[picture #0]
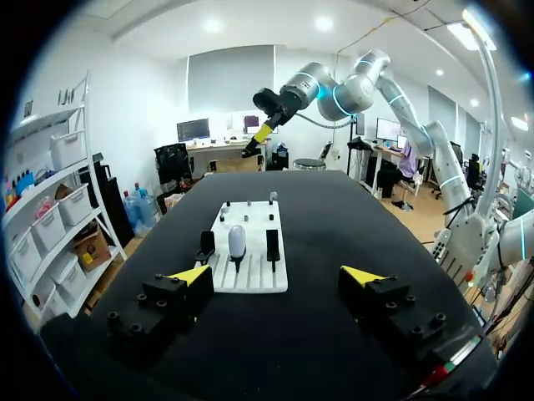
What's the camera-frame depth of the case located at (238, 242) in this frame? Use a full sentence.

From the viewpoint of this photo, the case located at (238, 242) is 0.27 metres away.

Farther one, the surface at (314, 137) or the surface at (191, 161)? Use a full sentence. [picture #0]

Seen from the camera, of the surface at (314, 137) and the surface at (191, 161) the further one is the surface at (314, 137).

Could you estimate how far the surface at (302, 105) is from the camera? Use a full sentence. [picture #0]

The distance from the camera to the surface at (302, 105) is 0.43 metres.

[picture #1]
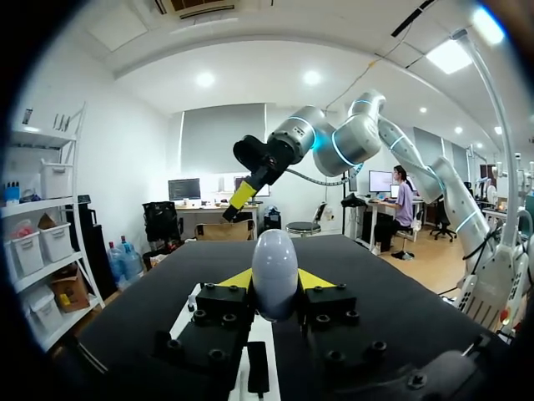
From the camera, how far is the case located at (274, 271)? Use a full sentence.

The camera sees the case located at (274, 271) at a depth of 0.08 metres.

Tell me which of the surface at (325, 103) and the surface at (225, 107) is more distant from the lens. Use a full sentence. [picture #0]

Between the surface at (325, 103) and the surface at (225, 107), the more distant from the lens is the surface at (225, 107).

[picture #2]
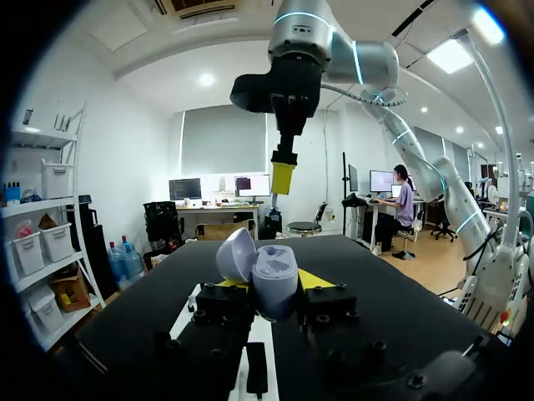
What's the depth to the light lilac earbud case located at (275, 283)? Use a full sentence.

In this image, the depth of the light lilac earbud case located at (275, 283) is roughly 0.08 metres.

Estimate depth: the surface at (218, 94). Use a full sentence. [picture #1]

The surface at (218, 94) lies at roughly 2.34 metres from the camera.

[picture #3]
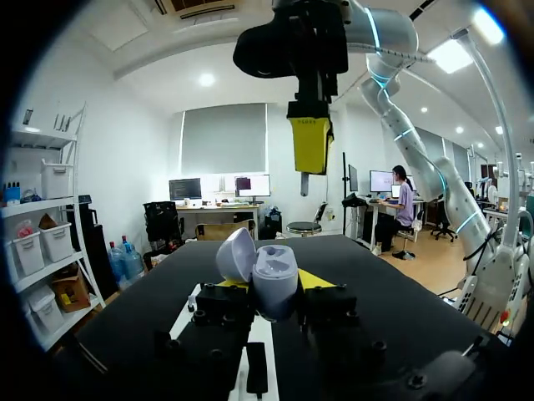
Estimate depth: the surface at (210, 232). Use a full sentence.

The estimated depth of the surface at (210, 232) from the camera is 1.33 metres.

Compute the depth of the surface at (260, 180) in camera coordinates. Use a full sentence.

From the lens, the surface at (260, 180) is about 2.69 metres away.

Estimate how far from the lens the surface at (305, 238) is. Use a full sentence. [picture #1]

The distance between the lens and the surface at (305, 238) is 0.70 metres.

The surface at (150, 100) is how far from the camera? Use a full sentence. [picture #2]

The depth of the surface at (150, 100) is 1.93 metres.

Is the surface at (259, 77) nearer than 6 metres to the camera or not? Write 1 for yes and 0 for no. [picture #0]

1

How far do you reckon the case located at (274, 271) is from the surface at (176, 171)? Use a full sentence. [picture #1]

Between the case located at (274, 271) and the surface at (176, 171), the distance is 3.28 metres.

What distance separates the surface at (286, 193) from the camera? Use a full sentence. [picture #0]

The surface at (286, 193) has a depth from the camera of 0.58 metres.

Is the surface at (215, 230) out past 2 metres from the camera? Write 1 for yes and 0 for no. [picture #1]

0

